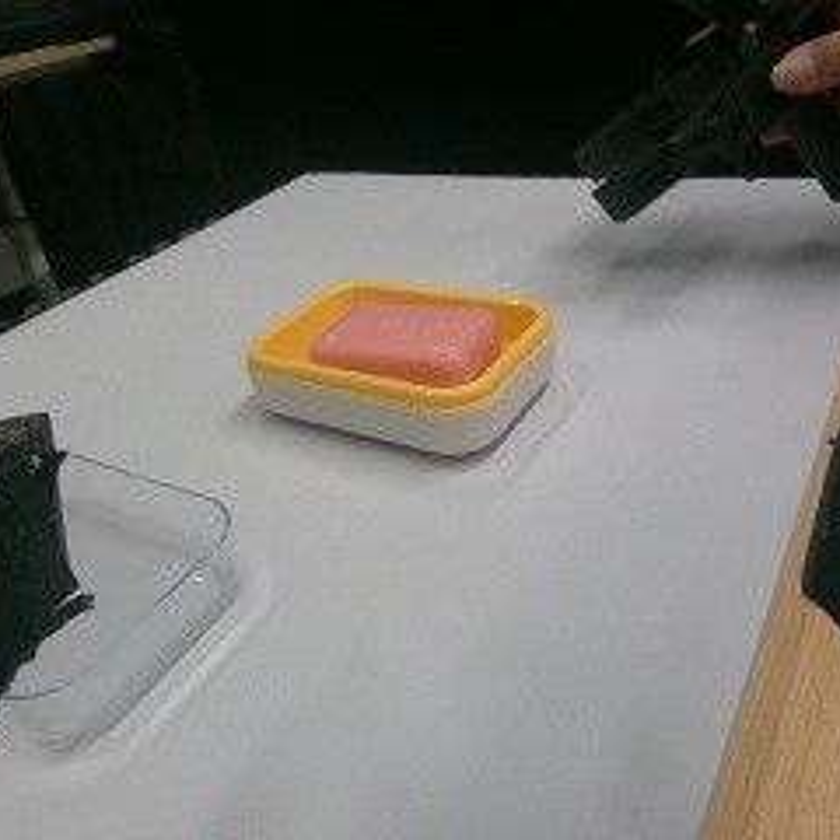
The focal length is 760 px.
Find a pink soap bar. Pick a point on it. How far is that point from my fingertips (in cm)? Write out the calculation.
Where the fingertips would meet: at (429, 470), depth: about 11.4 cm
Pink soap bar: at (418, 341), depth: about 33.0 cm
Ahead = object depth - fingertip depth = 33.0 - 11.4 = 21.6 cm
Right of the fingertips: about 1.4 cm
Down from the fingertips: about -4.2 cm
Distance = sqrt(ahead^2 + right^2 + down^2) = sqrt(21.6^2 + 1.4^2 + (-4.2)^2) = 22.0 cm
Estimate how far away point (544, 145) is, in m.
1.117
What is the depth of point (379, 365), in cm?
33.3
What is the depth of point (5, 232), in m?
1.840
